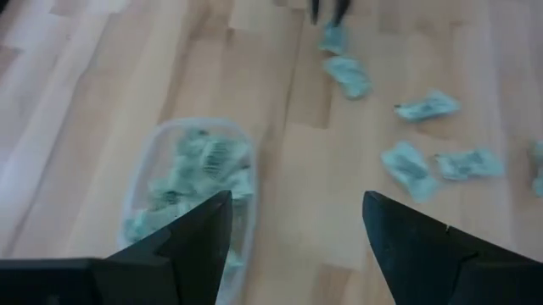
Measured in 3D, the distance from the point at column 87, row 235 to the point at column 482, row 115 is 41 cm.
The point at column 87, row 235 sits 24 cm from the camera.
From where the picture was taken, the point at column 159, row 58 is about 31 cm away.
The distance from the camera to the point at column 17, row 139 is 27 cm.
